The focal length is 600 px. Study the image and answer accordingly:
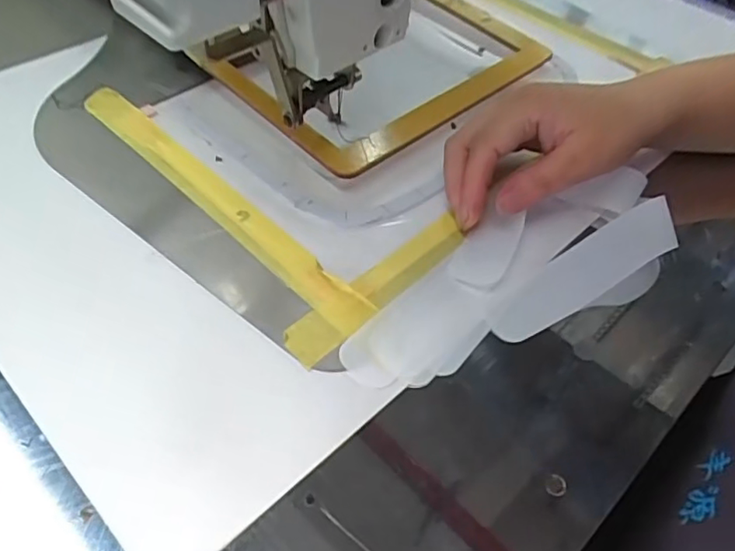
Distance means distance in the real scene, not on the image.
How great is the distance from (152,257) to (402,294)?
13.5 centimetres

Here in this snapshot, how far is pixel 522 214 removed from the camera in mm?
333

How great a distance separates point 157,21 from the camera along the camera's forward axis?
222 mm

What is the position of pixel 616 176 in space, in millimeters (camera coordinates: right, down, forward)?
(148, -59, 353)

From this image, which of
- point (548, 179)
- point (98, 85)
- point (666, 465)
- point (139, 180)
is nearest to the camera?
point (666, 465)

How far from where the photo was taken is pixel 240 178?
0.358 metres

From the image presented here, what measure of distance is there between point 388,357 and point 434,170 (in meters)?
0.146

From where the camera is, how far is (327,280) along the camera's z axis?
0.313 m

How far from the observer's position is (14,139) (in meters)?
0.368

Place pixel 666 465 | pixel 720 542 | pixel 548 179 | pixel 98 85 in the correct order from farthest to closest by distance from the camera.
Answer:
1. pixel 98 85
2. pixel 548 179
3. pixel 666 465
4. pixel 720 542

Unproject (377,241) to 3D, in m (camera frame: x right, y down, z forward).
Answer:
(0.005, -0.019, 0.338)

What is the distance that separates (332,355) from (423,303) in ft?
0.182

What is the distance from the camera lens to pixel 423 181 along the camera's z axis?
0.369 m

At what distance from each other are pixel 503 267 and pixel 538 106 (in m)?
0.090

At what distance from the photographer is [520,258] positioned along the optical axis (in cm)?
33.2

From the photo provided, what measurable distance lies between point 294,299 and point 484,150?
129 millimetres

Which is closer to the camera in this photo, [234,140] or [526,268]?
[526,268]

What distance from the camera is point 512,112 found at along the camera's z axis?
32.8cm

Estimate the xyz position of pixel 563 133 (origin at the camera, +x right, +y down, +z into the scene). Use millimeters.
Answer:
(107, -78, 326)

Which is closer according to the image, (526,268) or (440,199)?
(526,268)

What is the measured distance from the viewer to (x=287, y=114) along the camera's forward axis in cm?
29.8

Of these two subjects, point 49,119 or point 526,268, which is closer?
point 526,268

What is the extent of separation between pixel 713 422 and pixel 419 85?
287 mm
